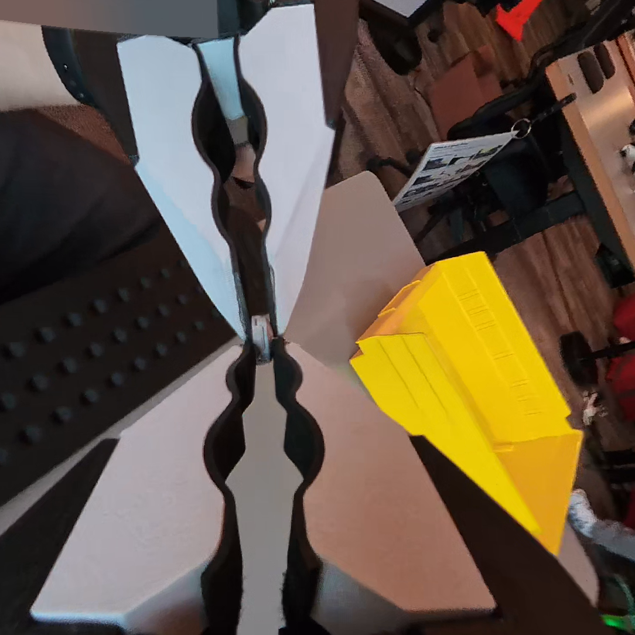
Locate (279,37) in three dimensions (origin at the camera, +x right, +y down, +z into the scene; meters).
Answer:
(-0.013, -0.083, 0.160)

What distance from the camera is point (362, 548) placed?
0.227ft

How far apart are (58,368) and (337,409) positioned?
24.3 centimetres

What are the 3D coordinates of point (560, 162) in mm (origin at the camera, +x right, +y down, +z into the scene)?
(814, -501, 1808)

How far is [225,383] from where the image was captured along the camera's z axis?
110mm

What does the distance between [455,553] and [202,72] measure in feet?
0.503

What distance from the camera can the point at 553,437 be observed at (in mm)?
653

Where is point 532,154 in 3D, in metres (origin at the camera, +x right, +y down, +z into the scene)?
(0.740, -0.542, 1.852)

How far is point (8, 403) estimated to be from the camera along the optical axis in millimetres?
251

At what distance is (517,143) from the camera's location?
6.023 ft

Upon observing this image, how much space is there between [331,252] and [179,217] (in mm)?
425

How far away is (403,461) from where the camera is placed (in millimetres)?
88

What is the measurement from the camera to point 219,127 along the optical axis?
0.189 meters

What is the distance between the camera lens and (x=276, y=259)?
145mm

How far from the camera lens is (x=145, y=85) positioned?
157 millimetres
